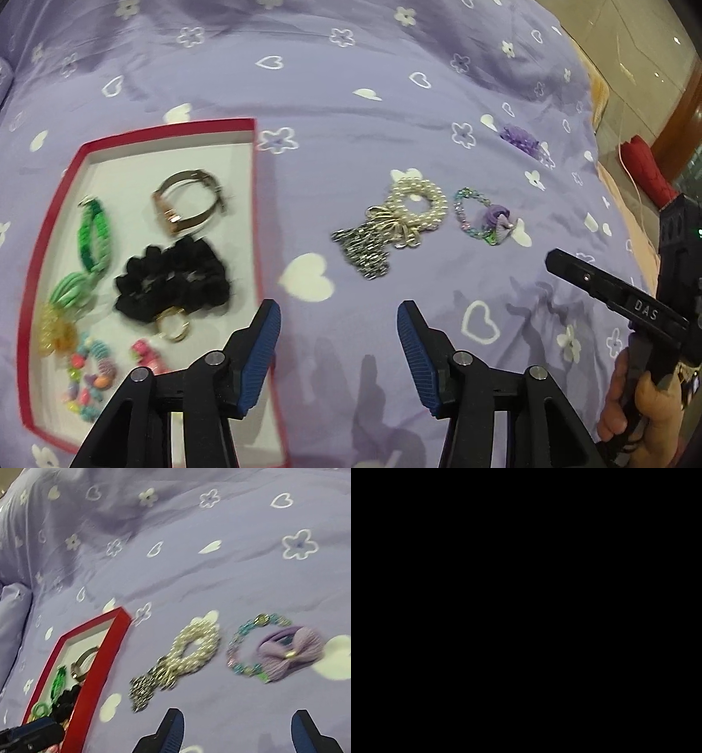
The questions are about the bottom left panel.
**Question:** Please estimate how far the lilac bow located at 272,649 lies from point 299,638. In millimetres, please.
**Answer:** 23 mm

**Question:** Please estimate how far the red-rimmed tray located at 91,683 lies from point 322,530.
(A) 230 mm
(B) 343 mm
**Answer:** B

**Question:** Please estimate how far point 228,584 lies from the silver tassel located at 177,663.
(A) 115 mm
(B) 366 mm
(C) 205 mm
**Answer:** A

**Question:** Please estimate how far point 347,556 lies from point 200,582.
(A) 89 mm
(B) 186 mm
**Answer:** B

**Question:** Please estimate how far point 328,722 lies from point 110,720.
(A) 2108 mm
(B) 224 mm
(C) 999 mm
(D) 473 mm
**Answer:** B

